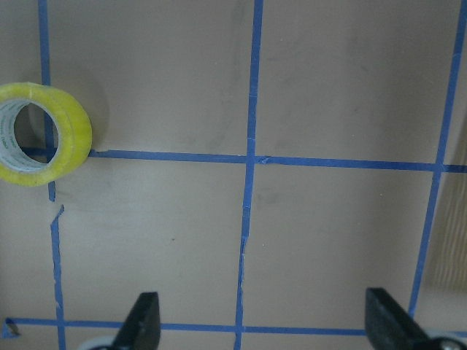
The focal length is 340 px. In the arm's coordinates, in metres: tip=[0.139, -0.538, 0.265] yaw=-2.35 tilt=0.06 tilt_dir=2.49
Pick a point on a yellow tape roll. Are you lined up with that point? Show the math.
Yellow tape roll: pixel (22, 170)
Spot straight below the gripper: (243, 189)
Error right in the picture ≈ -0.248 m
Error up in the picture ≈ 0.035 m
Picture right, in the arm's axes = (cos(yaw), sin(yaw)) = (cos(-2.35), sin(-2.35)) = (-0.703, -0.711)
Picture up, in the arm's axes = (-sin(yaw), cos(yaw)) = (0.711, -0.703)
Move = error right × picture right + error up × picture up = -0.248 × (-0.703, -0.711) + 0.035 × (0.711, -0.703) = (0.199, 0.152) m
Goal = tip + move = (0.139, -0.538) + (0.199, 0.152) = (0.338, -0.386) m
Distance to move = √(0.199² + 0.152²) = 0.250 m
Lined up (within 0.02 m)? 0.250 ≥ 0.02, so no
